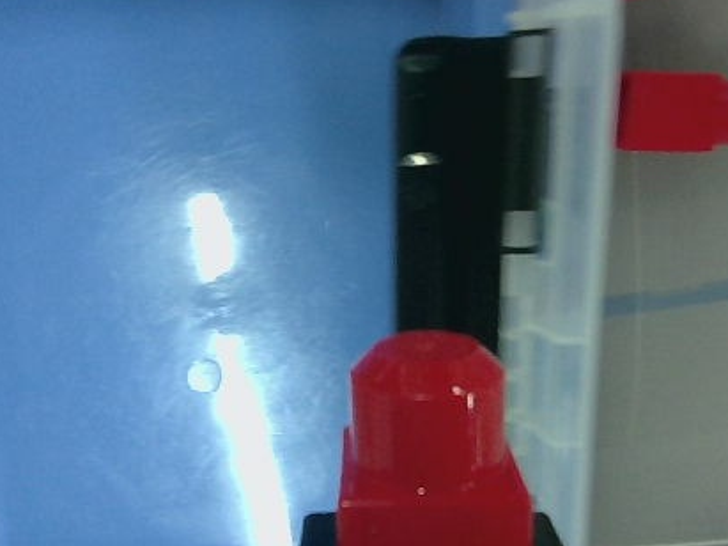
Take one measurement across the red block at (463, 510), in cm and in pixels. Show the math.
True size ≈ 3.0 cm
Edge pixels: (339, 510), (532, 510)
Size in pixels = 532 - 339 = 193 px
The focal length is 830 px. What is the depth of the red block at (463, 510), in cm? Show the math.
Depth = focal length × true size / size in pixels = 830 × 3.0 / 193 = 12.9 cm
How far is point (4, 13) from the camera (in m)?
0.349
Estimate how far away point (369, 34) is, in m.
0.343
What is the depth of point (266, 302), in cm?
37.7
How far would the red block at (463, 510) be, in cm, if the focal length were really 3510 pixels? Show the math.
Depth = focal length × true size / size in pixels = 3510 × 3.0 / 193 = 54.6 cm
